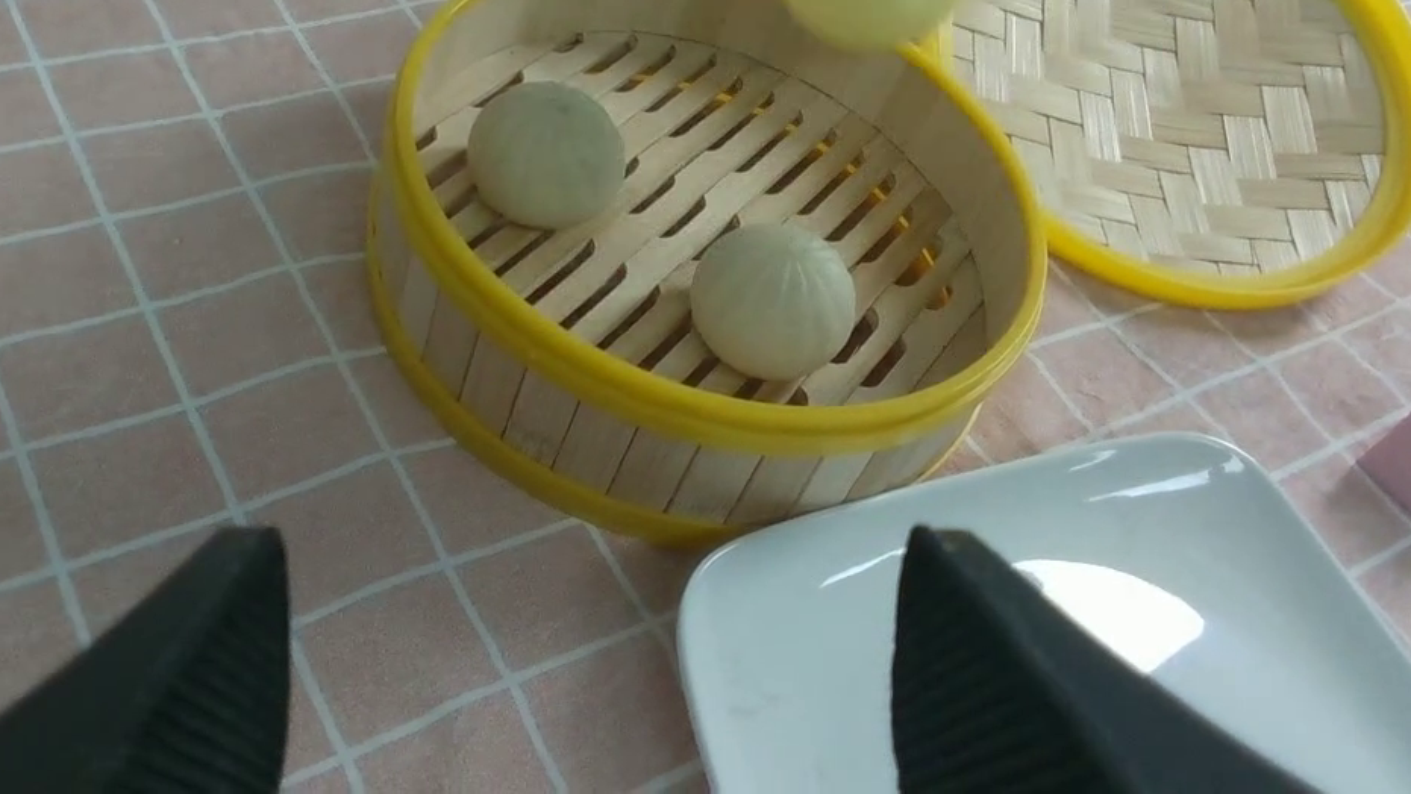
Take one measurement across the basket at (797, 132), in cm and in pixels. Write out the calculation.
Real span ≈ 19.6 cm
Opposite edges: (391, 105), (983, 399)
Span in pixels = sqrt((983 - 391)^2 + (399 - 105)^2) = 661 px
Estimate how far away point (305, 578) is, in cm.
37.5
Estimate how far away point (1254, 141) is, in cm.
58.7
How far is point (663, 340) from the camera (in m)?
0.43
